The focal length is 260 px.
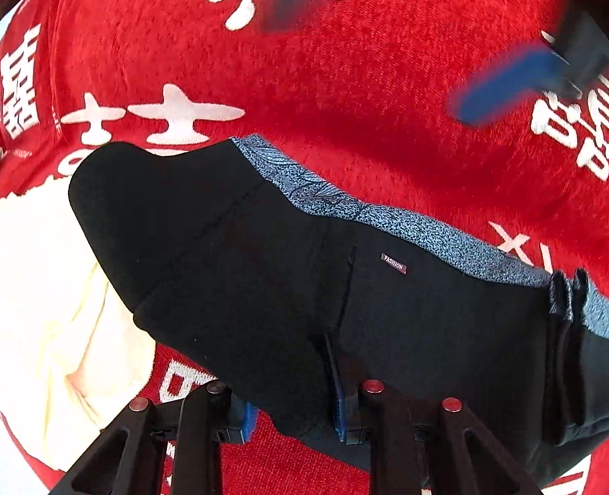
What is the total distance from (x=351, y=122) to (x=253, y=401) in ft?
0.812

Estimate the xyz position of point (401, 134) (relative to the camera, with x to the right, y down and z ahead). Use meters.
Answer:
(0.095, -0.113, 0.226)

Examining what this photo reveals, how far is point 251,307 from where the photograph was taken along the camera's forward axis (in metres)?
0.106

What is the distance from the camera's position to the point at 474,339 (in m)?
0.144

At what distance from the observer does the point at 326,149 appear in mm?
265

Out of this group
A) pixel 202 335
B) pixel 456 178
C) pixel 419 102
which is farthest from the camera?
pixel 456 178

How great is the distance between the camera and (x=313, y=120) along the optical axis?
0.248 meters

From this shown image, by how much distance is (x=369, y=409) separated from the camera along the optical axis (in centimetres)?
6.6

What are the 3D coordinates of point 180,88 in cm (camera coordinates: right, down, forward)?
(-14.5, -19.5, 24.2)

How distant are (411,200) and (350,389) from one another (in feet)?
0.730

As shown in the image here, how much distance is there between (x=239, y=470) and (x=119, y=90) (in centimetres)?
44.3

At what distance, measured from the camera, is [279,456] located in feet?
0.372

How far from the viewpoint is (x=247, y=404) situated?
0.234 ft

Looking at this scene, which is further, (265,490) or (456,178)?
(456,178)

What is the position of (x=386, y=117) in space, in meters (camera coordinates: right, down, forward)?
(0.079, -0.126, 0.217)

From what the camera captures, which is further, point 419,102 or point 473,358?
point 419,102

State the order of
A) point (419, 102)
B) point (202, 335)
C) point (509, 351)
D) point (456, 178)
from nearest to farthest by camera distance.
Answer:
1. point (202, 335)
2. point (509, 351)
3. point (419, 102)
4. point (456, 178)

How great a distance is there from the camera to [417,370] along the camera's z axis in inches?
5.14

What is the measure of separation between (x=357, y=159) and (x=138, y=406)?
0.896 feet

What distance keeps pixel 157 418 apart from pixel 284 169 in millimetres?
172

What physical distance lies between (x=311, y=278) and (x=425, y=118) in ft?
0.620

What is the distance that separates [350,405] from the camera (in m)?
0.069

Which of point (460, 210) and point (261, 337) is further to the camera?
point (460, 210)
